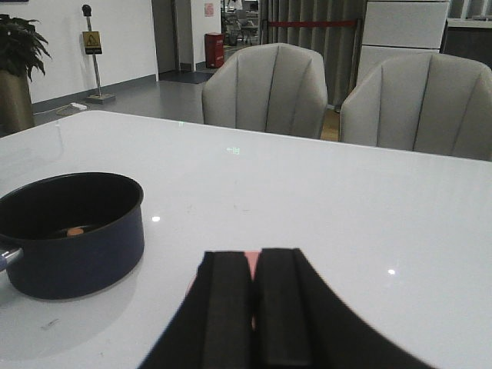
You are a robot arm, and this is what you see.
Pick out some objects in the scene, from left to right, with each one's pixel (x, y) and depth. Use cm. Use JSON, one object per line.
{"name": "black cooking pot", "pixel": [69, 235], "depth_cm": 53.5}
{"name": "small orange object", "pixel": [77, 231], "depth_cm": 54.4}
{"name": "beige upholstered chair", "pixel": [278, 88], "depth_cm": 143.4}
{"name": "beige upholstered chair", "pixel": [438, 104], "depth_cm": 121.0}

